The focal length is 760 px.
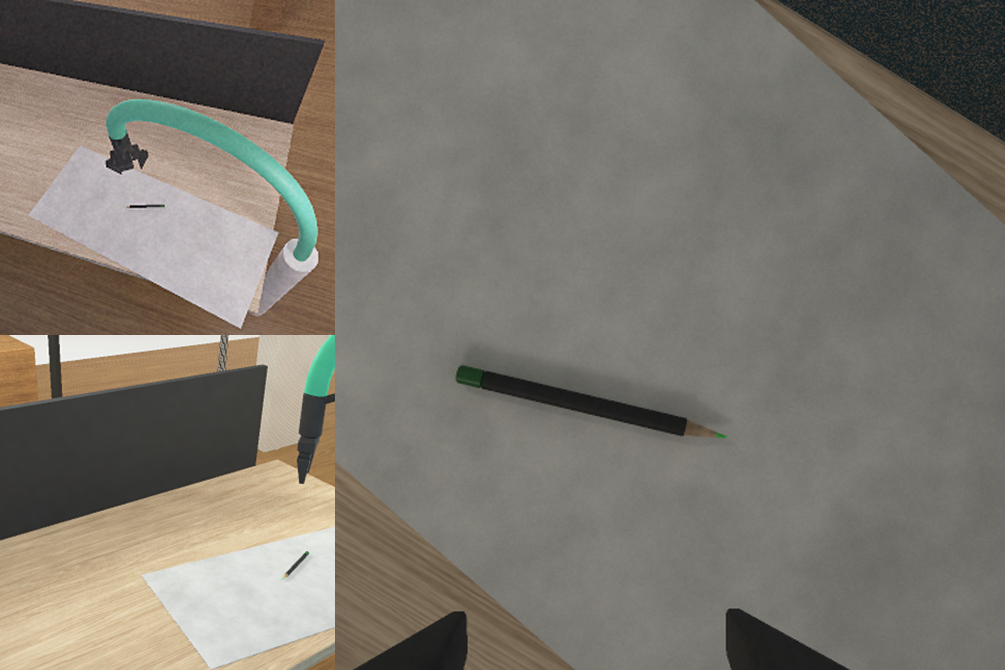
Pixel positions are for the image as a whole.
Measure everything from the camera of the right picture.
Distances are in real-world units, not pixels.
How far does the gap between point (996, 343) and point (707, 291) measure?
5.09 inches

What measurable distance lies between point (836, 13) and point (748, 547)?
0.870 meters

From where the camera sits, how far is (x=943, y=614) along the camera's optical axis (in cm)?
35.6

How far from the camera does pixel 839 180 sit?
0.341 m

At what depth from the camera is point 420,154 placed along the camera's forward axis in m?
0.325

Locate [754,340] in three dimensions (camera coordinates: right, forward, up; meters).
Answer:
(0.037, 0.342, -0.002)

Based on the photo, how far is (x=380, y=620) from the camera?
33.8 centimetres

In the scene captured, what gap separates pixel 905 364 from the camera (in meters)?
0.348

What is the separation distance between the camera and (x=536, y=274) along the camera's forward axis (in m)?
0.333

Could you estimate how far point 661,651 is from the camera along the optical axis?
13.68 inches

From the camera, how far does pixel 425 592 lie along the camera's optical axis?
0.339 metres

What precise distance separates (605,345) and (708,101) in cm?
11.6

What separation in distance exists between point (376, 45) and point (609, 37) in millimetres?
102

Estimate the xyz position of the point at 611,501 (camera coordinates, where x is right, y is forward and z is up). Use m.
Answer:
(-0.027, 0.341, -0.075)

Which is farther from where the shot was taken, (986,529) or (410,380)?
(986,529)
